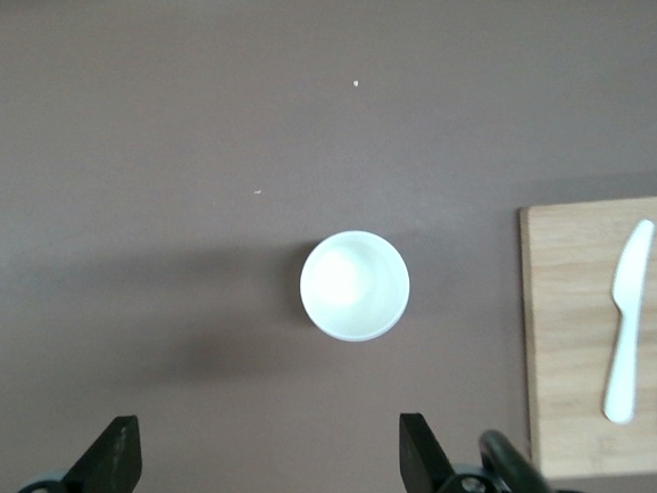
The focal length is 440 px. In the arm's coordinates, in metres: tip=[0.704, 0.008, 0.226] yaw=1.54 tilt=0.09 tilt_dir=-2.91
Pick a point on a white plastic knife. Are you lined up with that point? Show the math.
White plastic knife: at (625, 320)
Where the gripper would land: (289, 319)
Gap right in the image ≈ 0.286 m
Gap up in the image ≈ 0.000 m
Image right, in the arm's axes = (cos(yaw), sin(yaw)) = (cos(1.54), sin(1.54)) = (0.031, 1.000)
Image up, in the arm's axes = (-sin(yaw), cos(yaw)) = (-1.000, 0.031)
Move = gap right × image right + gap up × image up = 0.286 × (0.031, 1.000) + 0.000 × (-1.000, 0.031) = (0.009, 0.286) m
New position = tip + move = (0.704, 0.008) + (0.009, 0.286) = (0.713, 0.294) m
Distance to move = √(0.009² + 0.286²) = 0.286 m
Lined up (within 0.02 m)? 0.286 ≥ 0.02, so no
